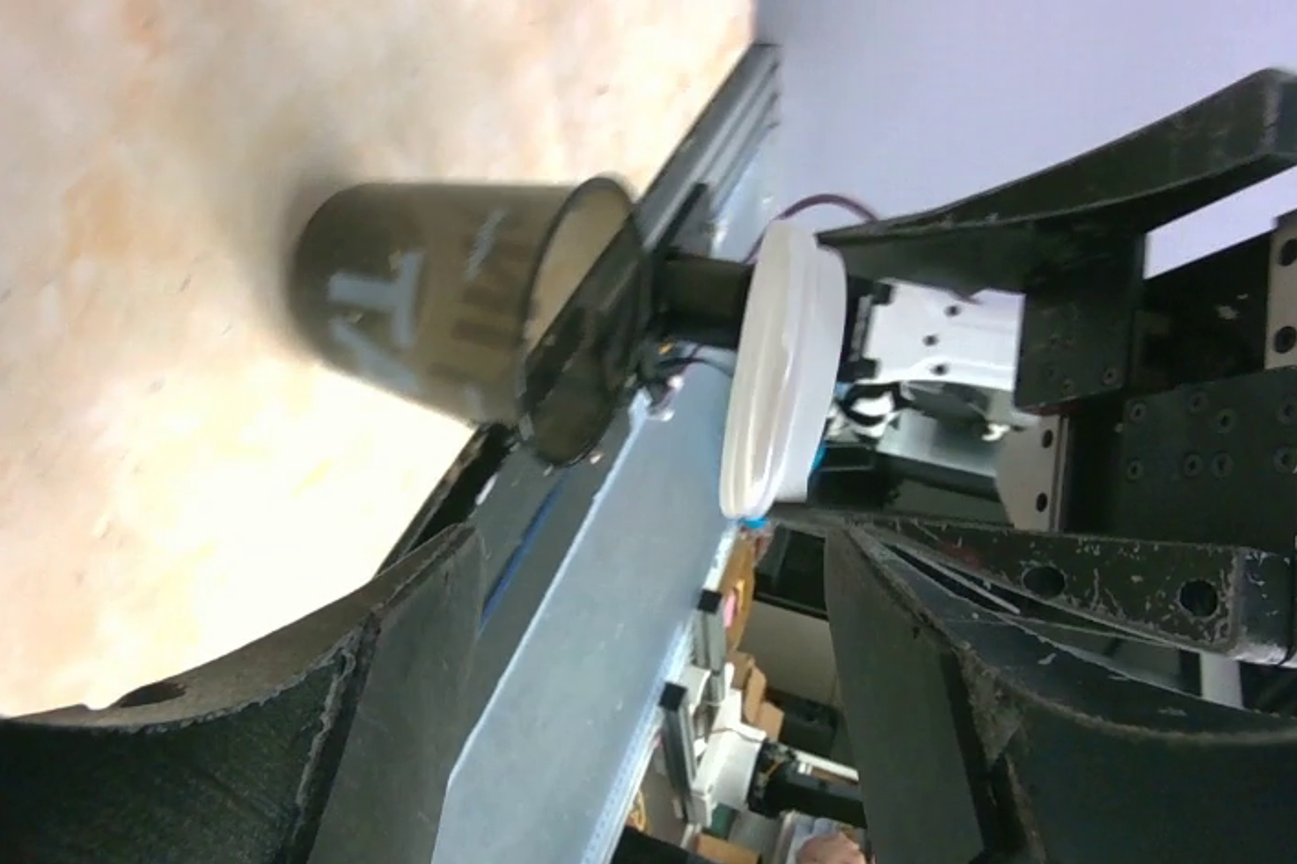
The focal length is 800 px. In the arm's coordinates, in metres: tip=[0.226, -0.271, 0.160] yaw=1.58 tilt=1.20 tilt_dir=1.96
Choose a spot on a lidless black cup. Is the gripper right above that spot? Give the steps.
Lidless black cup: at (468, 283)
Where the gripper would land: (104, 403)
Offset right in the image ≈ 0.056 m
Offset up in the image ≈ 0.023 m
Image right, in the arm's axes = (cos(yaw), sin(yaw)) = (cos(1.58), sin(1.58)) = (-0.009, 1.000)
Image up, in the arm's axes = (-sin(yaw), cos(yaw)) = (-1.000, -0.009)
Move = offset right · image right + offset up · image up = 0.056 · (-0.009, 1.000) + 0.023 · (-1.000, -0.009) = (-0.024, 0.056) m
New position = tip + move = (0.226, -0.271) + (-0.024, 0.056) = (0.202, -0.215) m
Length of the move = √((-0.024)² + 0.056²) = 0.061 m
Lined up (within 0.02 m)? 0.061 ≥ 0.02, so no
